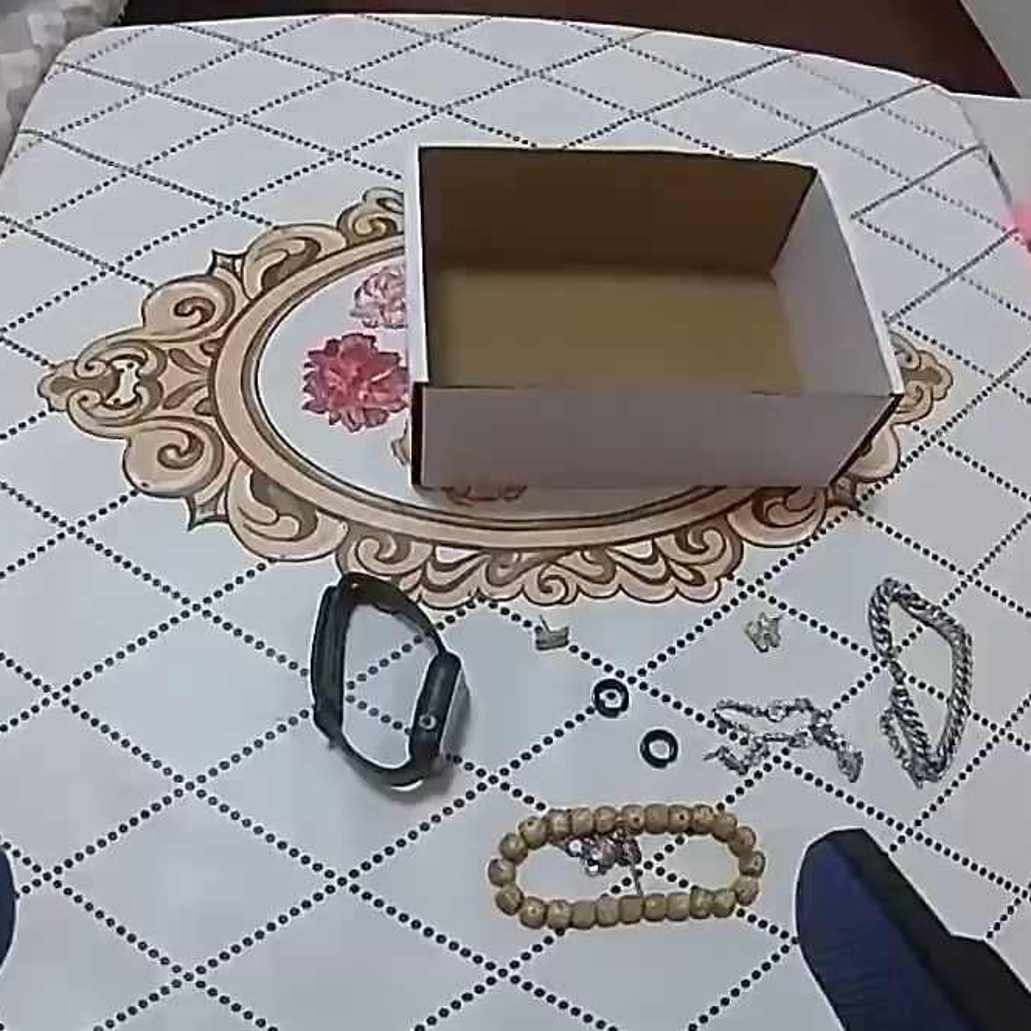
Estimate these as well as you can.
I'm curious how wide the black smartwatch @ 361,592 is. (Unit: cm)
5.6 centimetres
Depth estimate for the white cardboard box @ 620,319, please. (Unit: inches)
16.0 inches
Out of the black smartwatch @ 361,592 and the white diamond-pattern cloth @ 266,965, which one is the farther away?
the black smartwatch
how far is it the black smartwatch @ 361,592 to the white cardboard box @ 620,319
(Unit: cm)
17.1 centimetres
